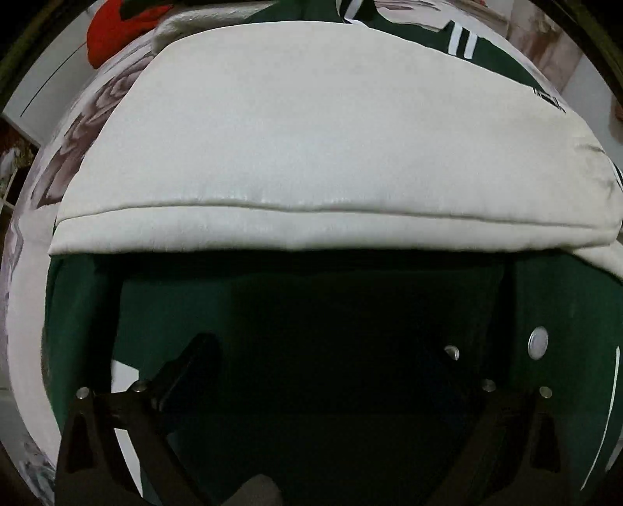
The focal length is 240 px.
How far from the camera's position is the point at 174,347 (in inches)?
4.81

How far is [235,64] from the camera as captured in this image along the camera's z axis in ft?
0.406

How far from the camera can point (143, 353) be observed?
12.2cm

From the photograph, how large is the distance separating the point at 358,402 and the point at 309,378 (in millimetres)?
29

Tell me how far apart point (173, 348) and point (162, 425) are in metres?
0.073

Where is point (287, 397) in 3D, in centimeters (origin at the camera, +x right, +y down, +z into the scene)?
(-1.3, 7.3, 11.4)

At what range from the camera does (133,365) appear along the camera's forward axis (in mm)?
120

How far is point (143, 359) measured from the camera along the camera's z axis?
121mm

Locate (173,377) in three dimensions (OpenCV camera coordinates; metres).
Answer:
(-0.054, 0.045, 0.075)

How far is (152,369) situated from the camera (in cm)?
12.0

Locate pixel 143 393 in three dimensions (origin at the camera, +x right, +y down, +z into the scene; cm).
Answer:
(-6.1, 4.8, 6.2)

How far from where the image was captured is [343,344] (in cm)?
11.8

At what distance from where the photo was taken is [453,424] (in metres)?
0.064

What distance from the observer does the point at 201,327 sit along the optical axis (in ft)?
0.405
